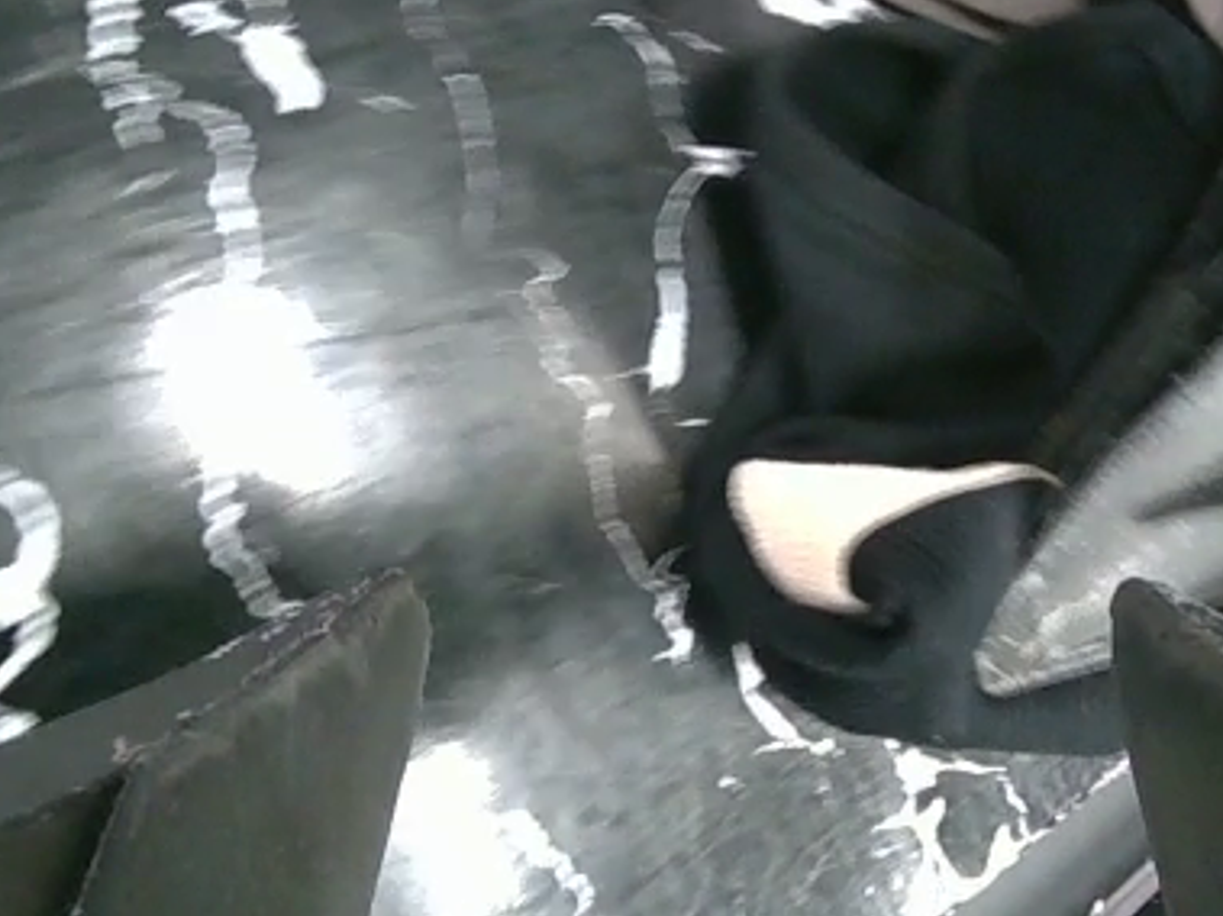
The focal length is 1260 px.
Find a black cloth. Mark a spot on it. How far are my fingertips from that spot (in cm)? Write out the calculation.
Where the fingertips would meet: at (772, 614), depth ≈ 14.9 cm
Black cloth: at (947, 220), depth ≈ 19.8 cm
Ahead = object depth − fingertip depth = 19.8 − 14.9 = 4.9 cm
Right of the fingertips ≈ 2.7 cm
Down from the fingertips ≈ -5.5 cm
Straight-line distance = √(ahead² + right² + down²) = √(4.9² + 2.7² + (-5.5)²) = 7.8 cm
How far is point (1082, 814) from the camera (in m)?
0.268
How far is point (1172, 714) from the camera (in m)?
0.130
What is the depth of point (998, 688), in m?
0.195
